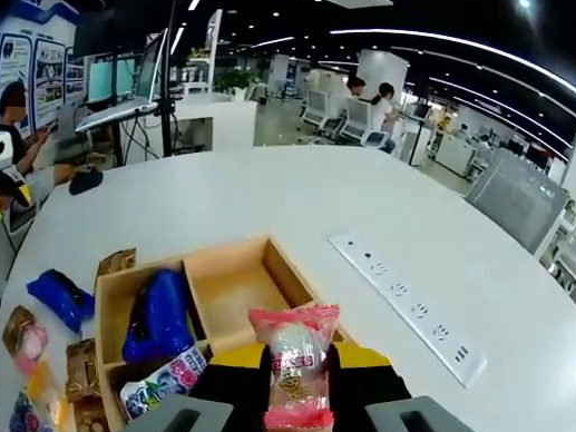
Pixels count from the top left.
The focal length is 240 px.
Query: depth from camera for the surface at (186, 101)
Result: 73.3 inches
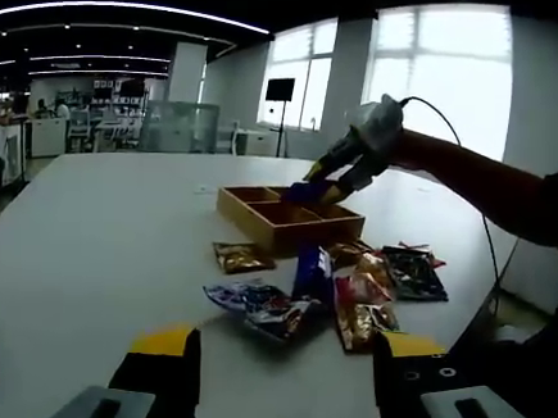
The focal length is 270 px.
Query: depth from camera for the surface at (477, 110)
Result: 73.4 inches
